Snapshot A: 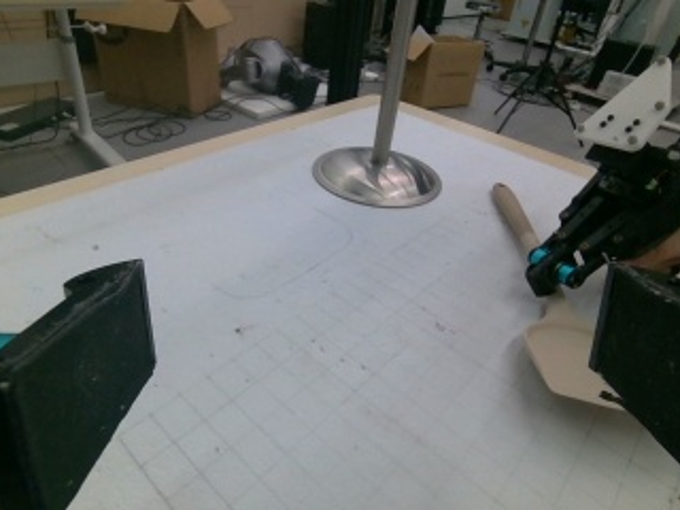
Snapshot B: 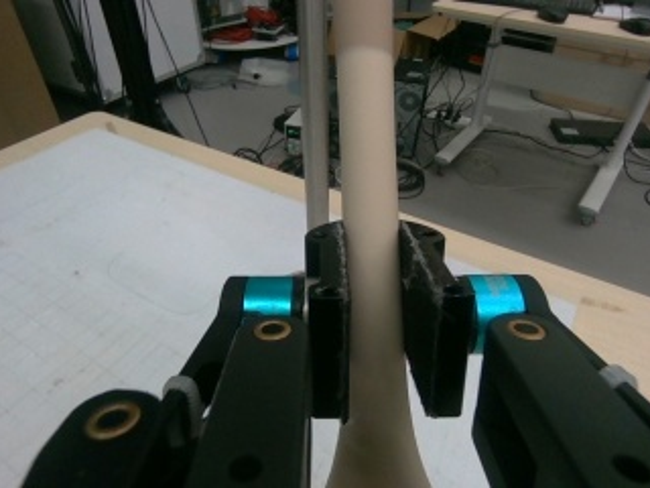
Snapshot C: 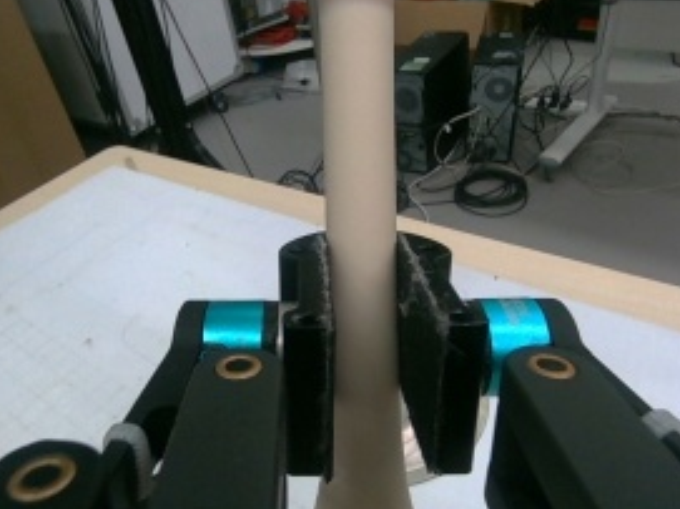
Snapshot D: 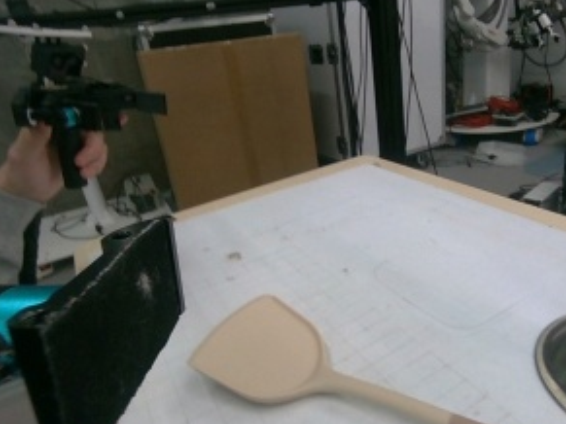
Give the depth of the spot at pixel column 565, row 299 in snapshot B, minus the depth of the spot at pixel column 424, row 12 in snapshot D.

-176 cm

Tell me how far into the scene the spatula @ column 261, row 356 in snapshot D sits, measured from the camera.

35 cm

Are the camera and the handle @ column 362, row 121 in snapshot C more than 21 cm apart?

no

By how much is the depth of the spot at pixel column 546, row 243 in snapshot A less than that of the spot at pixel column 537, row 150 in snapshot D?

214 cm

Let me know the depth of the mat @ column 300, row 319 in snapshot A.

34 cm

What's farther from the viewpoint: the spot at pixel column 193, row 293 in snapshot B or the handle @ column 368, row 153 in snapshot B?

the spot at pixel column 193, row 293 in snapshot B

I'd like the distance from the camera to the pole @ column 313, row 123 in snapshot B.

30 cm

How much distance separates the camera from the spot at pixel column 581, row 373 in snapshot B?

6 cm

